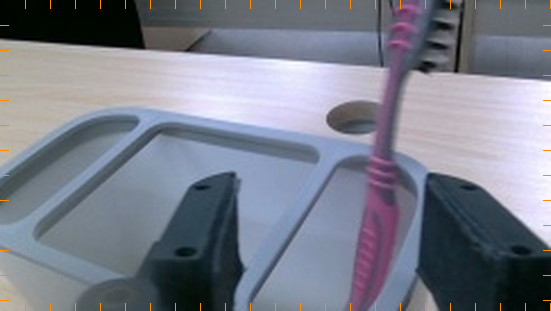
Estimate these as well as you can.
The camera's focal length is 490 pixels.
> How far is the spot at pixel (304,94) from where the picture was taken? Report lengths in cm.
43.0 cm
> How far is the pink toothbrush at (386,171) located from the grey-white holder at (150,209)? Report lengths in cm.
12.0 cm
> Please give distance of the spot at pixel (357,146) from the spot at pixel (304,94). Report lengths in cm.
27.4 cm
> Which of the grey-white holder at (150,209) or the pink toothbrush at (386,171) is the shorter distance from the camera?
The pink toothbrush
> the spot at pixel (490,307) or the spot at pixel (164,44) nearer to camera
The spot at pixel (490,307)
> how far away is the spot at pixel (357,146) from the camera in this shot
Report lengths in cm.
16.1 cm
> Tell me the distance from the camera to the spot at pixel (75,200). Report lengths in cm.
16.6 cm
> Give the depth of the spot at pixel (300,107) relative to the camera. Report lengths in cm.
41.2 cm
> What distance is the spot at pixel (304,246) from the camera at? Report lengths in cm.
18.6 cm
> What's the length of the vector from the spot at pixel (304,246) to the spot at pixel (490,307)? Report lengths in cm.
12.1 cm
